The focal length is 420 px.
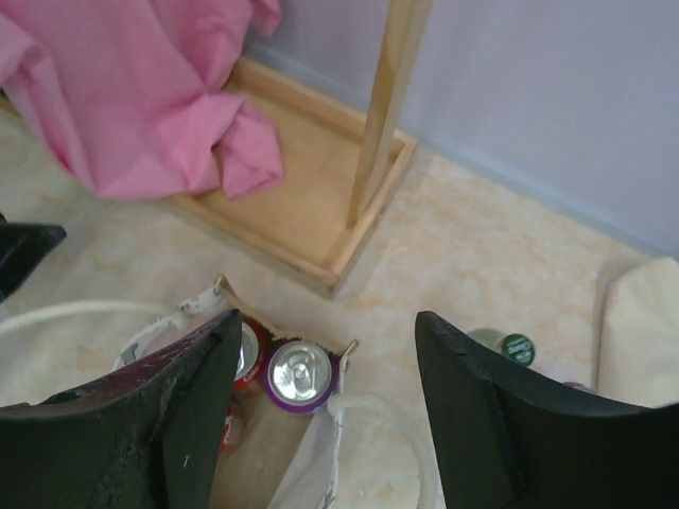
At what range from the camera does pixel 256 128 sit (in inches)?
21.30

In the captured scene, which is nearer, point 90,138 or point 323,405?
point 323,405

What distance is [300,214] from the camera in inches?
21.21

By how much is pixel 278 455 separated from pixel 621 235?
21.45 inches

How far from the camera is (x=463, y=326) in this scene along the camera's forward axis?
1.658ft

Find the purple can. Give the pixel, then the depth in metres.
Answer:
(295, 373), 0.356 metres

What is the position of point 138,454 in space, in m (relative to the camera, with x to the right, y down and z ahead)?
(-0.035, 0.034, 0.071)

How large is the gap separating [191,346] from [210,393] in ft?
0.05

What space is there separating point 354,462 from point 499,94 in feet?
1.53

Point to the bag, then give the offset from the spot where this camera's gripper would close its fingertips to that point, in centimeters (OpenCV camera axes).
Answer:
(265, 467), offset (-7.2, 19.6, 27.7)

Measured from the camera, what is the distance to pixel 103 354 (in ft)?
1.50

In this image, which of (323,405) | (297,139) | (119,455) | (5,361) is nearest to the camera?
(119,455)

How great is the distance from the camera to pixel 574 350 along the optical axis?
1.655ft

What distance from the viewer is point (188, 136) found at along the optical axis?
502 millimetres

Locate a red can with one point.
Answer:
(247,355)

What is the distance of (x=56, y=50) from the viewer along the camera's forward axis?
34.9 centimetres

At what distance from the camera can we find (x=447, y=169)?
59.3 centimetres

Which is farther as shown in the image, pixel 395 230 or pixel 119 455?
pixel 395 230

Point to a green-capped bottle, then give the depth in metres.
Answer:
(517, 348), 0.326 metres

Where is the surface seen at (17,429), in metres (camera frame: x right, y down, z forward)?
(-0.035, 0.019, 0.045)

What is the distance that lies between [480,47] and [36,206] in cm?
57.6
